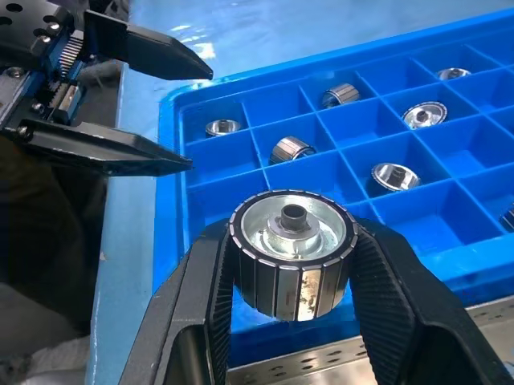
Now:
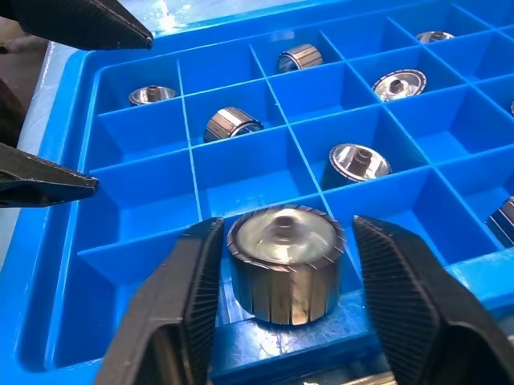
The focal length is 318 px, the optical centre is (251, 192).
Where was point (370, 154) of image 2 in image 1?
[404, 170]
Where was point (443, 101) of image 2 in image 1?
[462, 127]
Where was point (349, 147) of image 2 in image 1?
[387, 166]
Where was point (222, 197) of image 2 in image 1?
hidden
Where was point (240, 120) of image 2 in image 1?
[299, 146]
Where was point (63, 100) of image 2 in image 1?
[165, 134]
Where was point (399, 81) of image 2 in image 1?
[424, 112]
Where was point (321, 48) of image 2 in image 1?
[358, 86]
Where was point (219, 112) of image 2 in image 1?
[282, 140]
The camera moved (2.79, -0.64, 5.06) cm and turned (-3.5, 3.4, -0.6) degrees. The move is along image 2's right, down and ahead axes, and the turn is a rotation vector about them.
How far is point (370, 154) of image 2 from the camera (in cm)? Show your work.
Same point in image 1: (404, 170)
Lens distortion: small
Corrected for the turn = (404, 170) rotated by (3.5, -3.4, 0.6) degrees = (383, 153)
Disparity in x = 383 - 370 = 13 px
Pixels from centre = 383 - 251 = 132 px
Depth = (focal length * move right - pixels from centre * move ahead) / disparity = (318 * 2.79 - 132 * 5.06) / 13 = (887.22 - 667.92) / 13 = 219.3 / 13 = 16.9 cm
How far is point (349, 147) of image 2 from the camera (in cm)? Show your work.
Same point in image 1: (387, 166)
Lens distortion: small
Corrected for the turn = (387, 166) rotated by (3.5, -3.4, 0.6) degrees = (366, 148)
Disparity in x = 366 - 349 = 17 px
Pixels from centre = 366 - 251 = 115 px
Depth = (focal length * move right - pixels from centre * move ahead) / disparity = (318 * 2.79 - 115 * 5.06) / 17 = (887.22 - 581.9) / 17 = 305.32 / 17 = 18.0 cm
